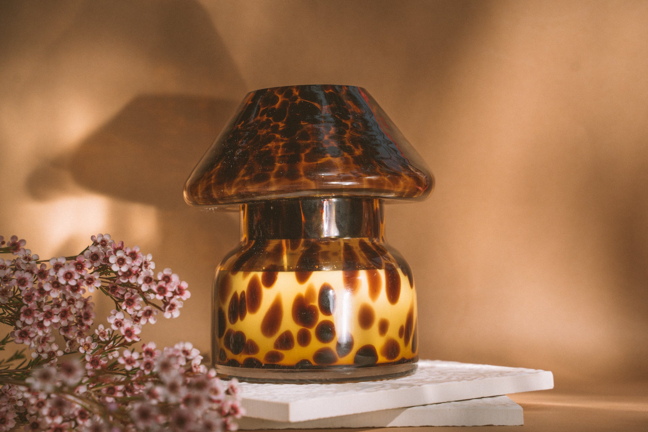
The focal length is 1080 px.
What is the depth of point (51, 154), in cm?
81.0
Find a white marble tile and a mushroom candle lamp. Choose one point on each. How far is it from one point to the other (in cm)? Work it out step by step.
White marble tile: at (391, 391), depth ≈ 59.6 cm
Mushroom candle lamp: at (311, 238), depth ≈ 63.7 cm
Gap across the image ≈ 9.5 cm
Depth gap = 63.7 - 59.6 = 4.1 cm
Distance = √(gap across the image² + depth gap²) = √(9.5² + 4.1²) = 10.3 cm
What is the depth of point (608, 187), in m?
0.83
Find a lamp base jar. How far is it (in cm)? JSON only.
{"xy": [315, 294], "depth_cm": 62.2}
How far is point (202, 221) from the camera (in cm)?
84.0
